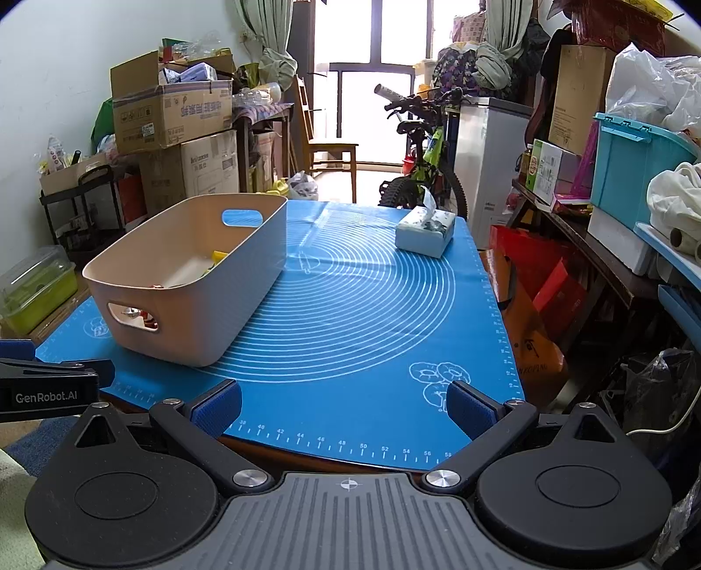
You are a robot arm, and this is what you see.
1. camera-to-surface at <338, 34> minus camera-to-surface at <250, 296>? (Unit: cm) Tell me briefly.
Close to 190.6 centimetres.
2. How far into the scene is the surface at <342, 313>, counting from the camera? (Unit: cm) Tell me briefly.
43.0 centimetres from the camera.
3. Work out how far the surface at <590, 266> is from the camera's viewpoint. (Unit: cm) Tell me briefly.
The camera is 87.1 centimetres from the surface at <590, 266>.
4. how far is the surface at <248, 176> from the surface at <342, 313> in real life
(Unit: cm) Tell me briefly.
127.4 centimetres or so.
